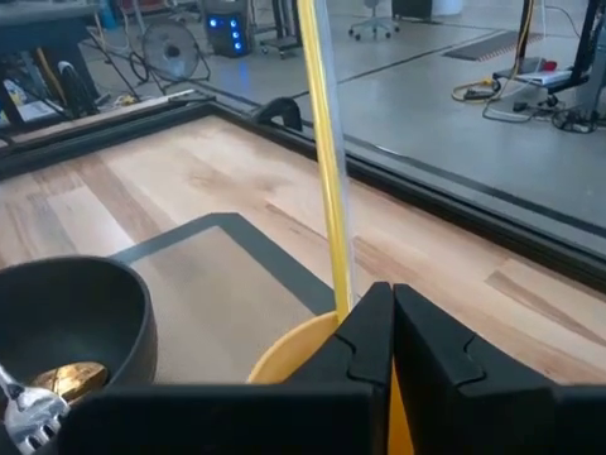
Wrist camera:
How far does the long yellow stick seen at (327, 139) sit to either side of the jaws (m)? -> 0.019 to the left
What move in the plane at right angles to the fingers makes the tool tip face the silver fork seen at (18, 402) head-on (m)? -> 0.187 to the left, then 0.104 down
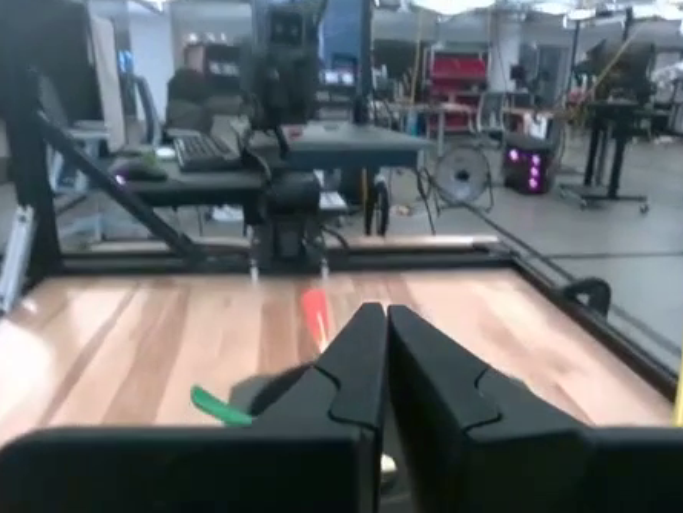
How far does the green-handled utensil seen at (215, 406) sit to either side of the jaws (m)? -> 0.090 to the left
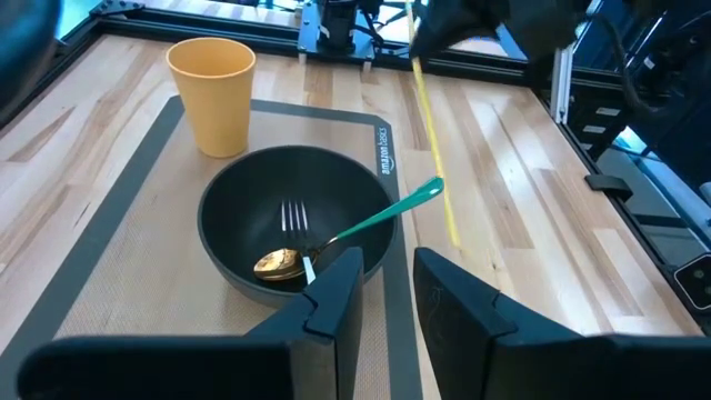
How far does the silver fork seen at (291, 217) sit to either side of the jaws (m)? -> 0.074 to the left
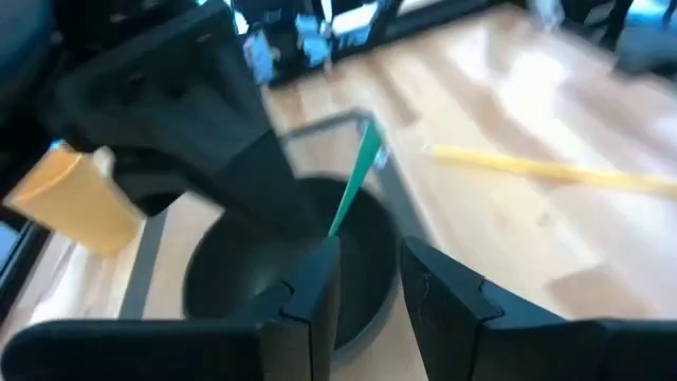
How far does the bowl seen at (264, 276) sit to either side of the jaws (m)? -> 0.075 to the left
